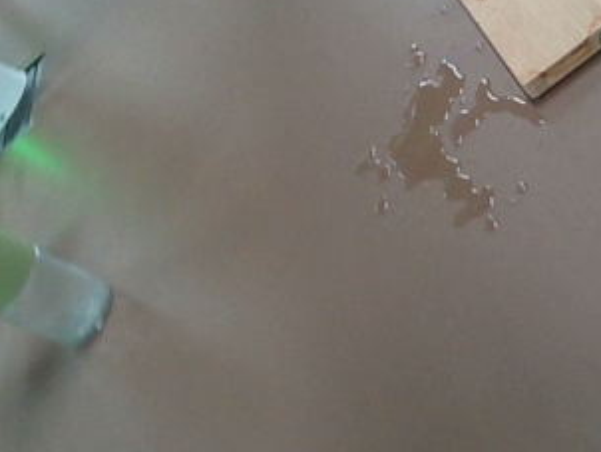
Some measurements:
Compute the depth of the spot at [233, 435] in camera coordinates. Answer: The depth is 57.1 cm.
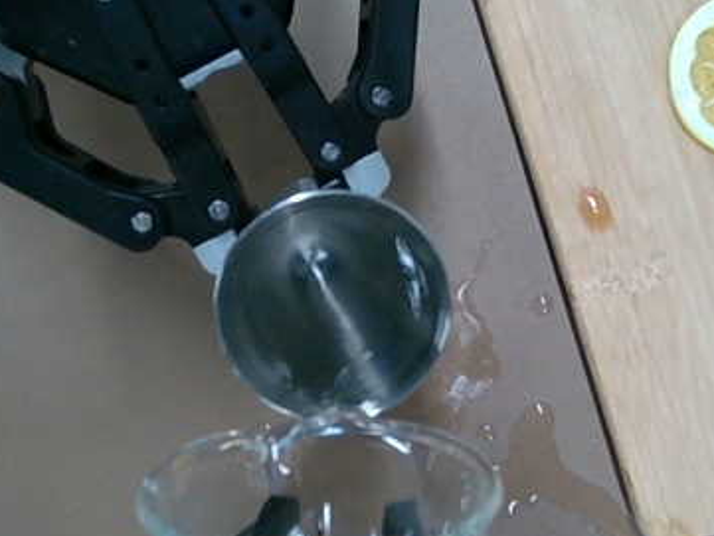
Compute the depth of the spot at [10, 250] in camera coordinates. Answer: The depth is 32.8 cm.
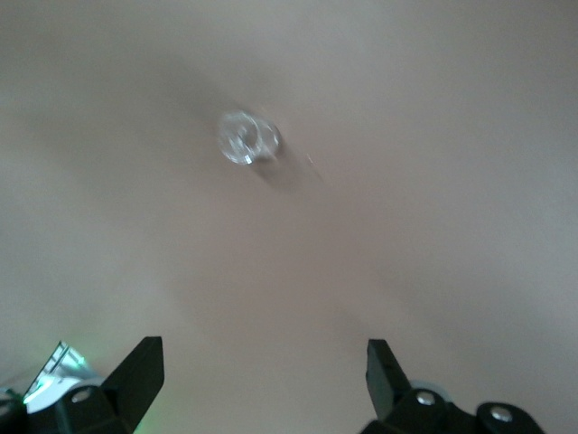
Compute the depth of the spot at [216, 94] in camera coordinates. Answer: The depth is 41.0 cm.
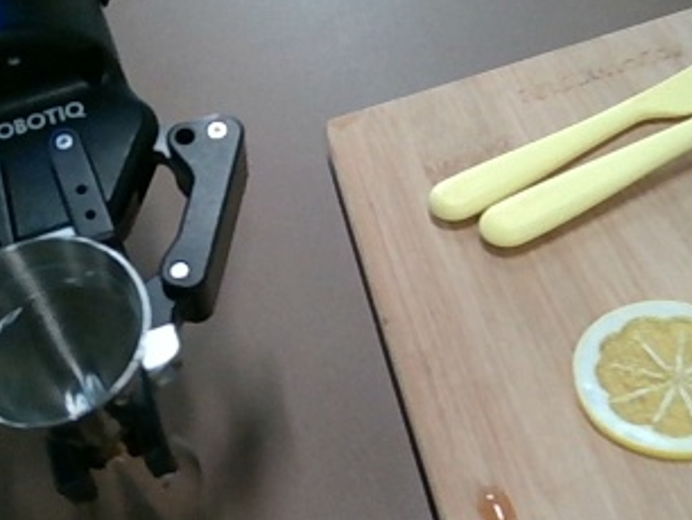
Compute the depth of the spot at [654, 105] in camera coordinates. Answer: The depth is 36.9 cm.
